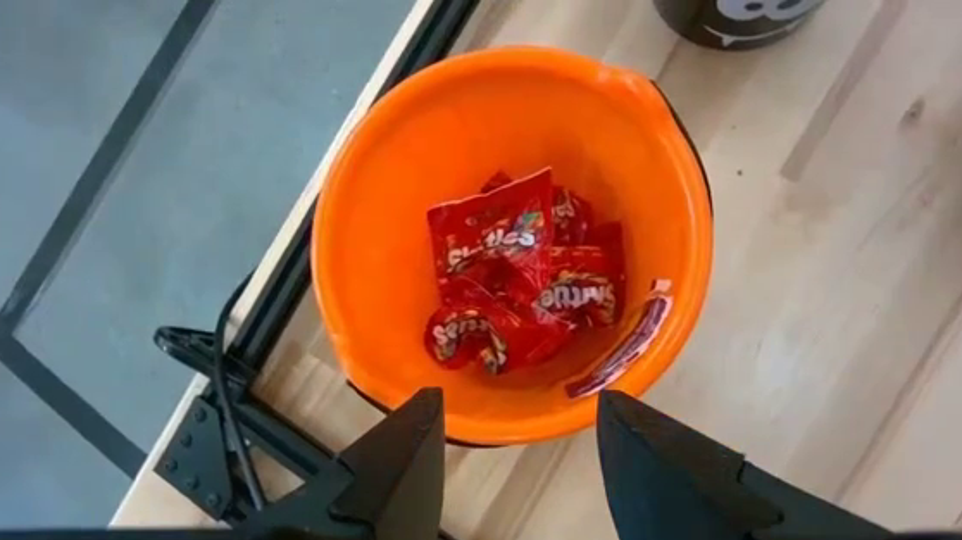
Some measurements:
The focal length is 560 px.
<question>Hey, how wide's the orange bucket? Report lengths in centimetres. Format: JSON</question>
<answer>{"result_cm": 16.7}</answer>
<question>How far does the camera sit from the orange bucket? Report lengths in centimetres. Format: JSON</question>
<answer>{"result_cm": 26.7}</answer>
